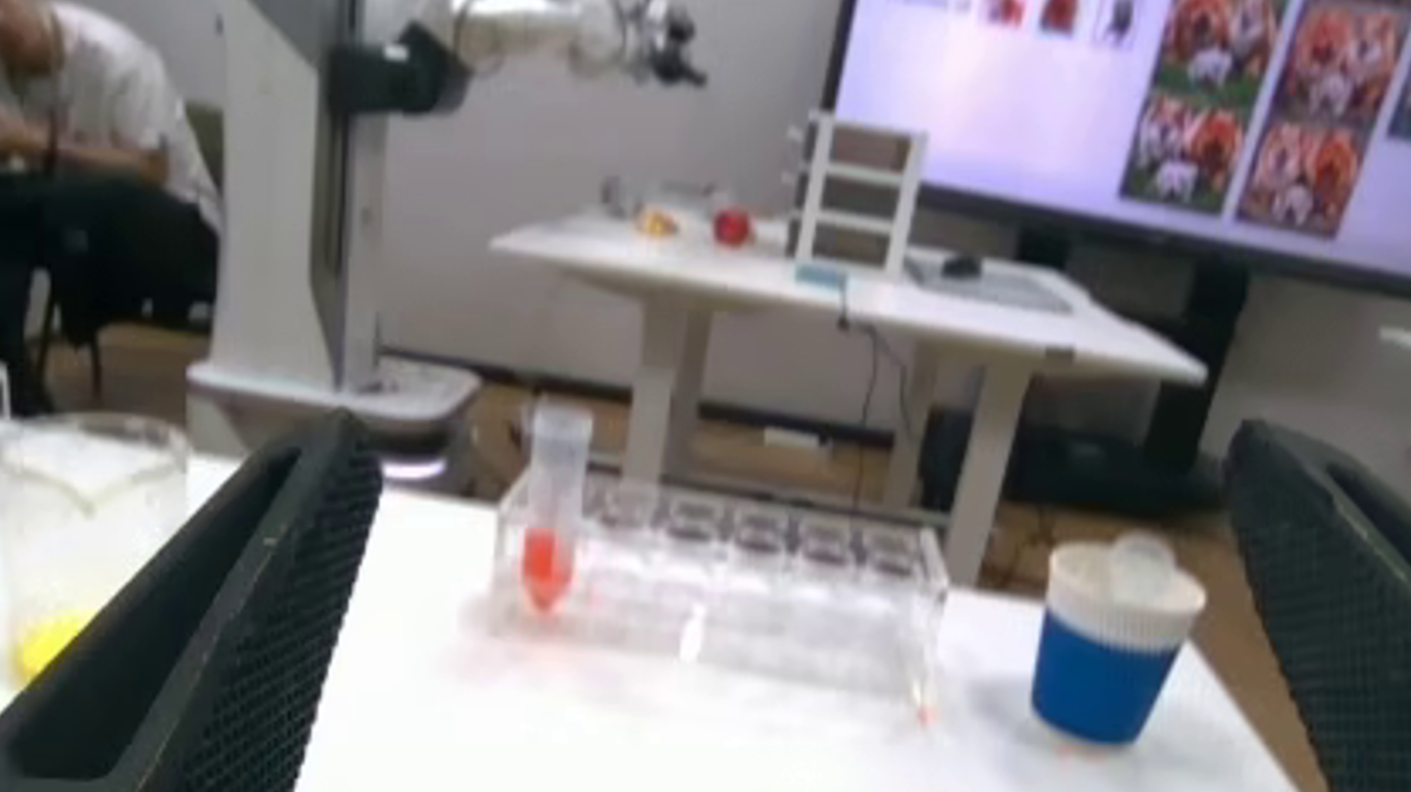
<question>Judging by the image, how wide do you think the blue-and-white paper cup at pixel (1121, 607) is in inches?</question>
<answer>2.6</answer>
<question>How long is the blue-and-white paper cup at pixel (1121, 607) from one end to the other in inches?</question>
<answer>4.6</answer>
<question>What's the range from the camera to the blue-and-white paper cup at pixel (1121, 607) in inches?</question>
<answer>21.5</answer>
